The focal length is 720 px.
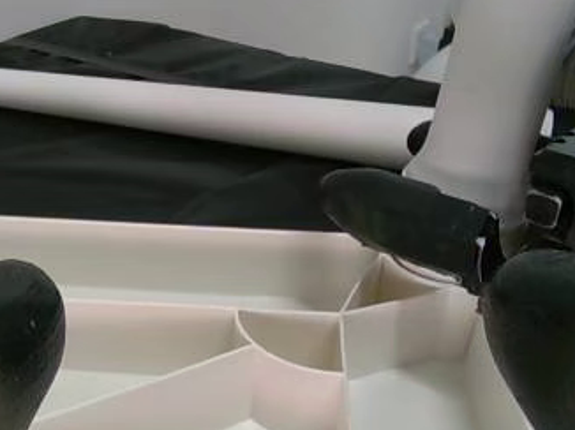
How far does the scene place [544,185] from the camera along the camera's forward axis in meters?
0.233

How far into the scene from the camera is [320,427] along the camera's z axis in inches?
8.56

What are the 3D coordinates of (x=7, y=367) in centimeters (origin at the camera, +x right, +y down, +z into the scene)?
(-3.1, 1.7, 7.7)

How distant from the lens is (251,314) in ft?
0.769

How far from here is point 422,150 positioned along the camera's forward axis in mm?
266

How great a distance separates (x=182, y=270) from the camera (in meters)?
0.275

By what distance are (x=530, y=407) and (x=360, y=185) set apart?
0.149 metres

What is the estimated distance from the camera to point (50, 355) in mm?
91

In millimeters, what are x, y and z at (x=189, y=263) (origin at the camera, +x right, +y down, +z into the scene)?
(-38, 19, 274)

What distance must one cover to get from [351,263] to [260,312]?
5.3 cm

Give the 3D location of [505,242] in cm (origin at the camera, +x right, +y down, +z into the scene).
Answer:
(7.1, 0.9, 24.3)

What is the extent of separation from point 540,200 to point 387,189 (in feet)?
0.155

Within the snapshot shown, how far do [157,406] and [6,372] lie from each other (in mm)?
130

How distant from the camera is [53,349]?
9.3 cm

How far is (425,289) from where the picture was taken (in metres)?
0.254

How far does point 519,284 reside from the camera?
0.319ft

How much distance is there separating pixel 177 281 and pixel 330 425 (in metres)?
0.090
